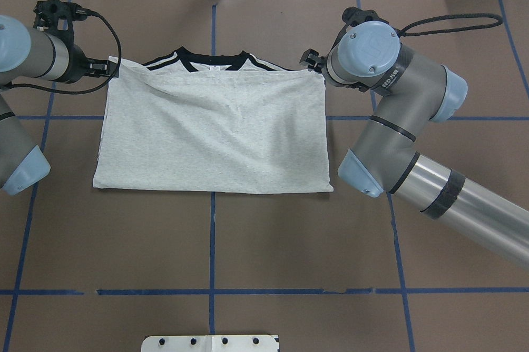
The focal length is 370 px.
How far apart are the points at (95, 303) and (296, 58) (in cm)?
75.1
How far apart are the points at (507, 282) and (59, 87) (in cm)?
110.9
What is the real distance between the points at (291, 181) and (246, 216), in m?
0.13
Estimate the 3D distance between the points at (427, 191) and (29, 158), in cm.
58.9
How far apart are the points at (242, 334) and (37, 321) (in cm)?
40.7
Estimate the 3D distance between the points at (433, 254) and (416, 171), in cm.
36.1
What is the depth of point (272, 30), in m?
0.99
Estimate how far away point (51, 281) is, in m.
0.76
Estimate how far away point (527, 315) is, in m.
0.76
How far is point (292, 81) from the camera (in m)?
0.92
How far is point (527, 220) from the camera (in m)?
0.49
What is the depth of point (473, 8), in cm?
102.7
